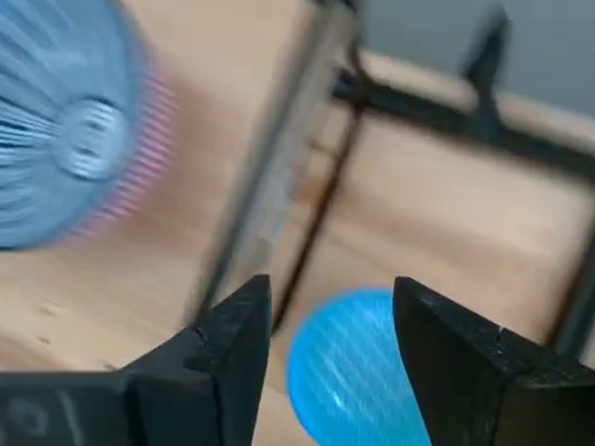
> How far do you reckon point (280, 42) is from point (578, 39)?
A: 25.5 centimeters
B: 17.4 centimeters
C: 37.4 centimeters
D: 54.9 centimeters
A
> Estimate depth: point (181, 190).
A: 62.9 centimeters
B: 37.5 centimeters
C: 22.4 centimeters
B
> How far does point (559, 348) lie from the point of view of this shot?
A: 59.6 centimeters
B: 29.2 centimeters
B
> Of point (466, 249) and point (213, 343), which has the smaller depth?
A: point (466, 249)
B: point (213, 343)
B
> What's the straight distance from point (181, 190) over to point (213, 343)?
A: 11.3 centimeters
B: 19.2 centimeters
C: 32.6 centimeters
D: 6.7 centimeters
C
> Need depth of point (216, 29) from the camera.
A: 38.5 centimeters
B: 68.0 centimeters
A
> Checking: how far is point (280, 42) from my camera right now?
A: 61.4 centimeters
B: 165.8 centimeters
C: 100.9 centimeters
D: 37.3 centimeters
D
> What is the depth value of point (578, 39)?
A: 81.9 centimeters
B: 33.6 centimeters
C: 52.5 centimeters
B
